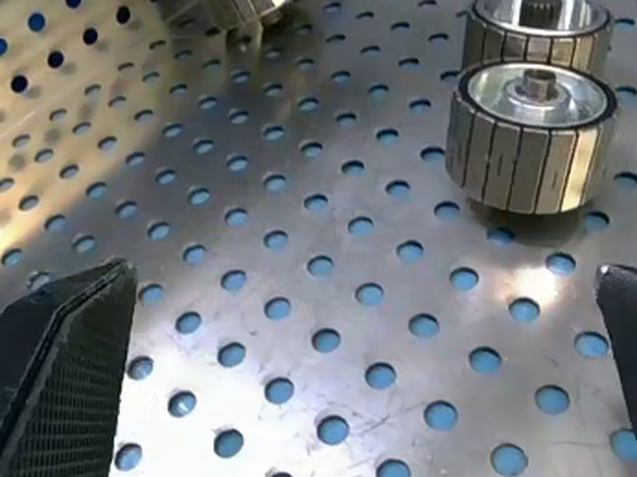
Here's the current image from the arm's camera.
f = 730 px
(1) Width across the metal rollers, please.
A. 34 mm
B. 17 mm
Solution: A
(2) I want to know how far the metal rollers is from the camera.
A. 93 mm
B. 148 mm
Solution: B
